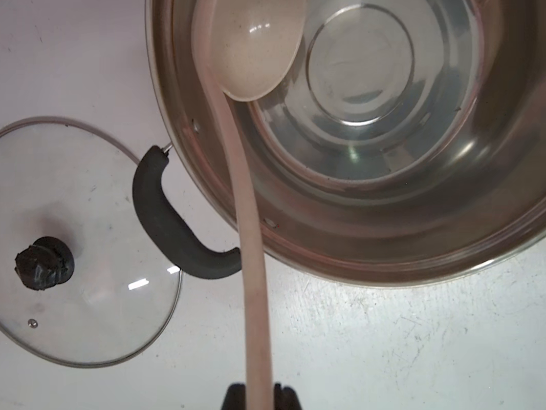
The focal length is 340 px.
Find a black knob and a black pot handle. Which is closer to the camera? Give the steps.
Black knob: at (45, 263), depth ~ 30.7 cm
Black pot handle: at (202, 263), depth ~ 20.4 cm
Compare the depths: 20.4 < 30.7
Closer to the camera: black pot handle
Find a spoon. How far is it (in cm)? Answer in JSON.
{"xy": [250, 8], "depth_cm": 21.8}
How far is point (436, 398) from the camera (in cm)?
35.1
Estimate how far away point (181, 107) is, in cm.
20.4
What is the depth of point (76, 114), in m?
0.324
